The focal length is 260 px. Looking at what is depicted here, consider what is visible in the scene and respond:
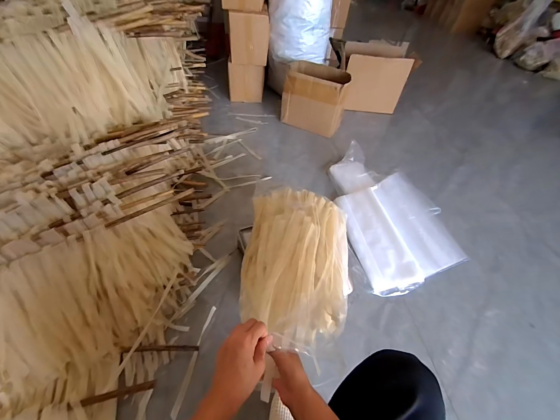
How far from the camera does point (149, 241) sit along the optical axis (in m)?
0.768

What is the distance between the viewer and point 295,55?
5.346 feet

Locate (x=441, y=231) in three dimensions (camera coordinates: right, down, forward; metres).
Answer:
(0.640, 0.084, 1.019)

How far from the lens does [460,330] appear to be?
868mm

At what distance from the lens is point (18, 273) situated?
0.635 metres

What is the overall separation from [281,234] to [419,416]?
1.412ft

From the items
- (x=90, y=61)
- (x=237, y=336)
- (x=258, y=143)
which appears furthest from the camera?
(x=258, y=143)

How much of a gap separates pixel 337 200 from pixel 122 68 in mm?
1006

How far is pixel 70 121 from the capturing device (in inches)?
32.14

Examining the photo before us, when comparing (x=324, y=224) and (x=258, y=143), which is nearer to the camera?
(x=324, y=224)

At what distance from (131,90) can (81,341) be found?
81.8 centimetres

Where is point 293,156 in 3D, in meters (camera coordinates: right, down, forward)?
(0.081, -0.309, 1.492)

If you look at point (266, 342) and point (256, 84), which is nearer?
point (266, 342)

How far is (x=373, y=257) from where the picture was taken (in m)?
1.016

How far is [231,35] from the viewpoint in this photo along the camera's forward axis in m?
1.466

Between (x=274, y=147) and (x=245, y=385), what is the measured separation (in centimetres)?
129.7

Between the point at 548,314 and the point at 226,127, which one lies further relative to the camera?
the point at 226,127

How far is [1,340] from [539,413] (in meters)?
1.428

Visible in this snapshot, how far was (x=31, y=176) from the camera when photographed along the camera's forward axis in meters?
0.722

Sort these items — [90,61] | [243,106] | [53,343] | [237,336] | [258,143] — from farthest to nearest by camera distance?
[243,106], [258,143], [90,61], [53,343], [237,336]

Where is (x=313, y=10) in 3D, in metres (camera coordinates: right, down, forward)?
(0.196, -1.158, 1.490)

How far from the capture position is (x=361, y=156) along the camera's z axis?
1350 mm

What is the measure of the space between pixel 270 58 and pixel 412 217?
1.373 meters
